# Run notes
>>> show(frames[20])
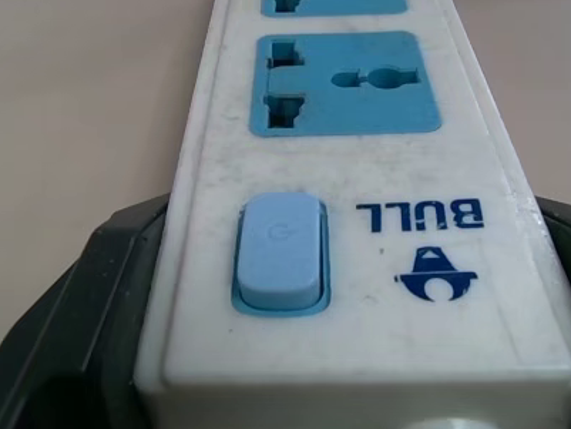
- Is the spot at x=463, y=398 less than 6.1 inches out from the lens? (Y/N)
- Y
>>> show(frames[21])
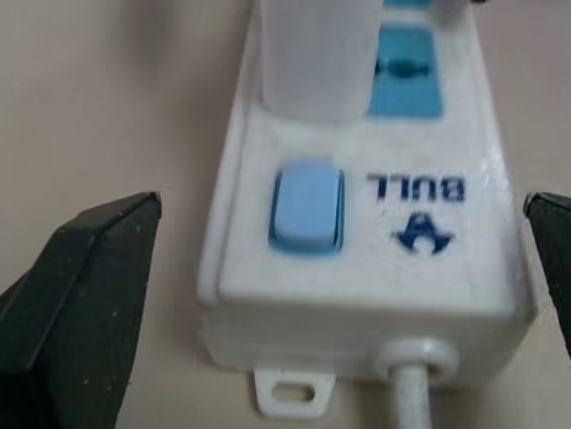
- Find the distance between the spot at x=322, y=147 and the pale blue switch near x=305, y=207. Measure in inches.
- The distance is about 0.6 inches.
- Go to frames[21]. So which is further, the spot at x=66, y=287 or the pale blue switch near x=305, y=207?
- That would be the pale blue switch near x=305, y=207.
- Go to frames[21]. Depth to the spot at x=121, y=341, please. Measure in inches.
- 3.4 inches from the camera.
